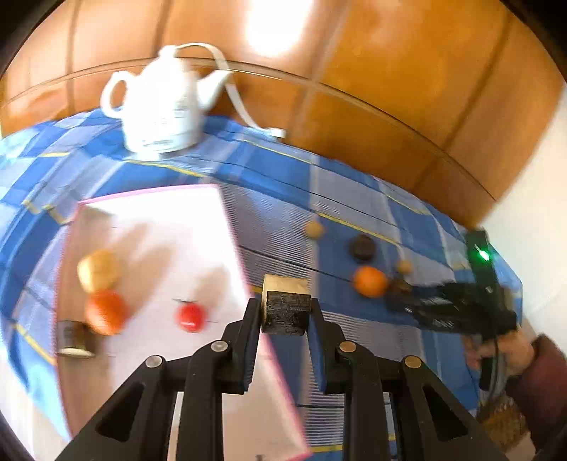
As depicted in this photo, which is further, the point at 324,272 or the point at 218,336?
the point at 324,272

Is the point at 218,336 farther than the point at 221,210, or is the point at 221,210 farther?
the point at 221,210

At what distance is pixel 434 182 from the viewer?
0.50 meters

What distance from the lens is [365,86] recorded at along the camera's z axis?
1.144 ft

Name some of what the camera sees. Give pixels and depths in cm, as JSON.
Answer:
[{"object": "white kettle", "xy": [159, 103], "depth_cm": 23.5}, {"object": "yellowish fruit", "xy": [97, 269], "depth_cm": 14.7}, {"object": "pink-rimmed white tray", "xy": [148, 226], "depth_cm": 22.0}]

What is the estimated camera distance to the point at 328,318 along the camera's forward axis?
0.739 feet

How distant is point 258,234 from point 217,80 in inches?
10.81

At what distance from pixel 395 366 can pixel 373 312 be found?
19.8cm

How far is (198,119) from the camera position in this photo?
311 mm

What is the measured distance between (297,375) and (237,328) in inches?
4.75

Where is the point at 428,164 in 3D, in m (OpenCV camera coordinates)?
(0.399, -0.226, 0.462)

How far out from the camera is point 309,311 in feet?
0.35

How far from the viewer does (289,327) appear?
0.351ft

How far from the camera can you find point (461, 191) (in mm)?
498

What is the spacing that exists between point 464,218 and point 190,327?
0.85 m

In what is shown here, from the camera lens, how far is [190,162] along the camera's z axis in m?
0.32

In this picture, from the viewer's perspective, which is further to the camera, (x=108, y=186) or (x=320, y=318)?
(x=108, y=186)

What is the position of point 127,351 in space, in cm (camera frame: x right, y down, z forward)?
(-13.4, 9.0, 13.8)
